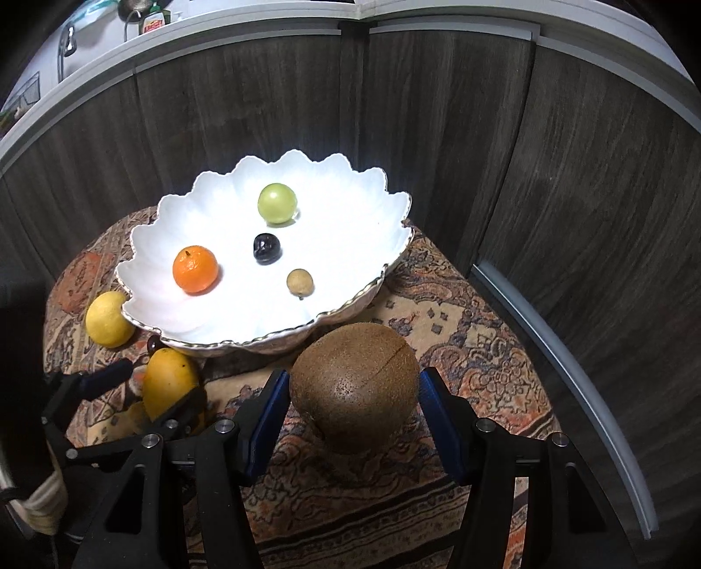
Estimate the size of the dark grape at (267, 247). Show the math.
Actual span ≈ 3.1 cm
Edge pixels: (267, 233), (267, 264)
Apparent span = 264 - 233 = 31 px
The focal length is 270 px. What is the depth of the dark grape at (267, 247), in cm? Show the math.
Distance = focal length * actual span / apparent span = 270 * 3.1 / 31 = 27.0 cm
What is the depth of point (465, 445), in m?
0.07
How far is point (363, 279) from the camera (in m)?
0.23
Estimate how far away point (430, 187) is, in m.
0.40
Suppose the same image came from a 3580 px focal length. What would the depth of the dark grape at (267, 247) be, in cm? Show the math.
Distance = focal length * actual span / apparent span = 3580 * 3.1 / 31 = 358.0 cm
